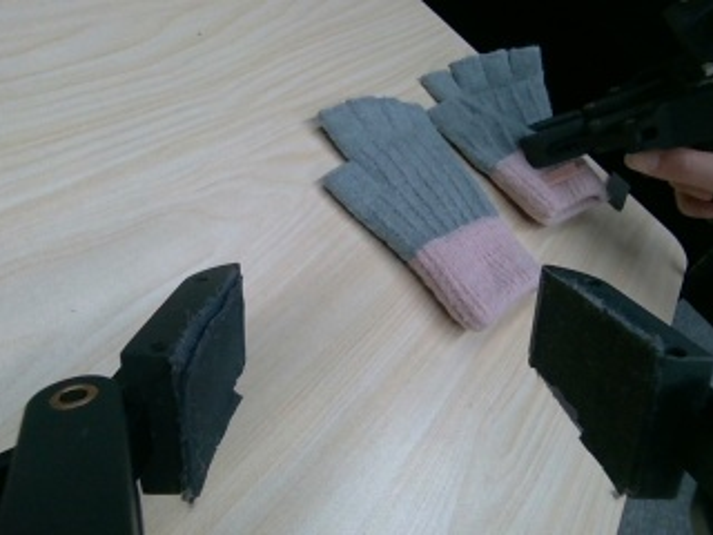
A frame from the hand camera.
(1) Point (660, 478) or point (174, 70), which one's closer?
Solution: point (660, 478)
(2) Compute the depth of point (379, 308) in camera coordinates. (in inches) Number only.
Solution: 9.5
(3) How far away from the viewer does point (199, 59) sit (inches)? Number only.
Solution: 10.9
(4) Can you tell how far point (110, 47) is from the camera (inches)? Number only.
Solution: 9.9
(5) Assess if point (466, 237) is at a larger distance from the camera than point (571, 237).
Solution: No
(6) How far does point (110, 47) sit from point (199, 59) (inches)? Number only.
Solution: 1.8
